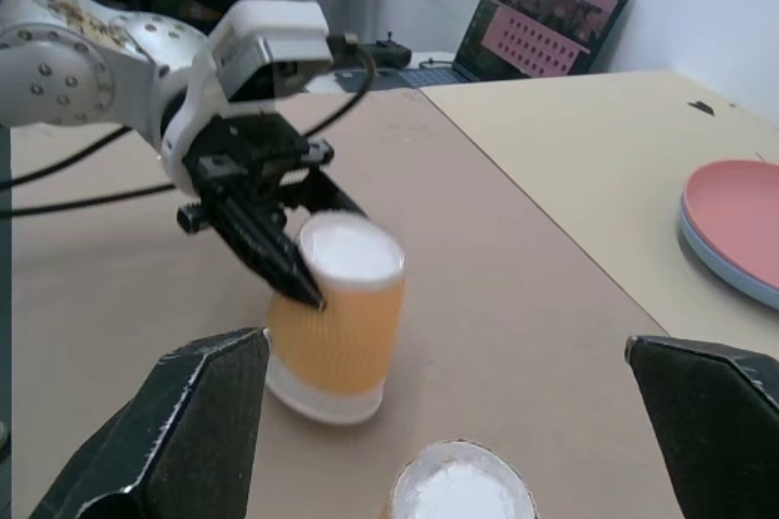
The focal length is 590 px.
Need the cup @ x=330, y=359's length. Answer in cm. about 10.4 cm
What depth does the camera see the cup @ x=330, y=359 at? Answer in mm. about 284 mm
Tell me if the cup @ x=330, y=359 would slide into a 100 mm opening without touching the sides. yep
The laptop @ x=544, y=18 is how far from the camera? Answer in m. about 0.933 m
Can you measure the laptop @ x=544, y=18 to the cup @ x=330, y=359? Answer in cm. about 85.0 cm
